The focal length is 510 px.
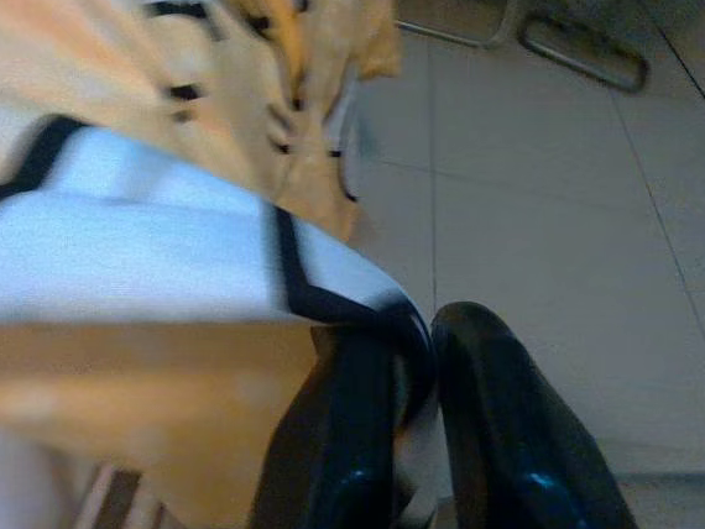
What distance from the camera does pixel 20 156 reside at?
100 mm

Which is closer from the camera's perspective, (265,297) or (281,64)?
(265,297)

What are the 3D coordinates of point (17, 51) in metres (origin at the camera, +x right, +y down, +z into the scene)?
(-0.107, -0.068, 0.166)

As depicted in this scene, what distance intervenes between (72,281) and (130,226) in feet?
0.036

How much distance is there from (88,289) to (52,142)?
0.143ft

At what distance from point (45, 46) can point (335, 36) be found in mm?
305

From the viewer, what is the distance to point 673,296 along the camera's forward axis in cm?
96.6

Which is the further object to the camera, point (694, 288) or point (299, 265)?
point (694, 288)

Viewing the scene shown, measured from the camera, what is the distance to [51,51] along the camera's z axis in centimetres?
17.4

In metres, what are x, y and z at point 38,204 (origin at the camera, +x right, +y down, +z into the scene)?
(-0.047, -0.009, 0.077)

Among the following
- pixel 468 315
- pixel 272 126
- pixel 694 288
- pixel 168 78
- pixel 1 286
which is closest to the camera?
pixel 1 286

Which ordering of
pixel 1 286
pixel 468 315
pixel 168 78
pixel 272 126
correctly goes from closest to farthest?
pixel 1 286 < pixel 468 315 < pixel 168 78 < pixel 272 126

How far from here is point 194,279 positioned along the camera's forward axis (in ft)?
0.233

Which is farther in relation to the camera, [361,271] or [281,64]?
[281,64]

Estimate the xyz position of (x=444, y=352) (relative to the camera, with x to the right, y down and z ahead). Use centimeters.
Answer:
(1.7, 1.6, 9.0)

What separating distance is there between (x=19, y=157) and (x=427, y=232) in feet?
2.826

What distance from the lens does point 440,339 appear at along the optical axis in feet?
0.305

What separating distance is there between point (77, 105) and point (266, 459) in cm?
15.4

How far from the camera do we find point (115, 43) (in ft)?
0.638

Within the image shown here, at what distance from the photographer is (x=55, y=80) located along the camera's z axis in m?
0.169

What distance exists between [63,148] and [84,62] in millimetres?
105

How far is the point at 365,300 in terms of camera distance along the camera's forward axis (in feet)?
0.252

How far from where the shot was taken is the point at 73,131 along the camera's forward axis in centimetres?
9.9
